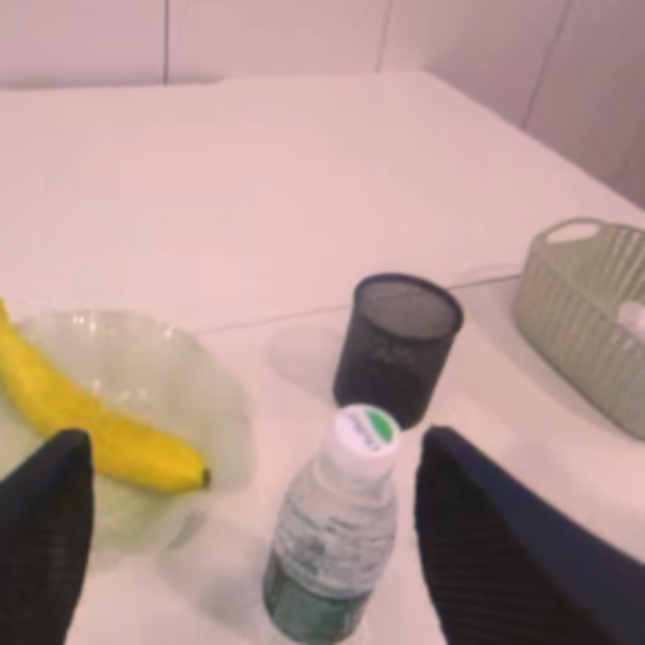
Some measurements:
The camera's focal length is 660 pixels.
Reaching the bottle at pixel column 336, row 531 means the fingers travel four centimetres to the right, fourteen centimetres down and fifteen centimetres forward.
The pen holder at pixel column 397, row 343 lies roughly thirty-seven centimetres from the fingertips.
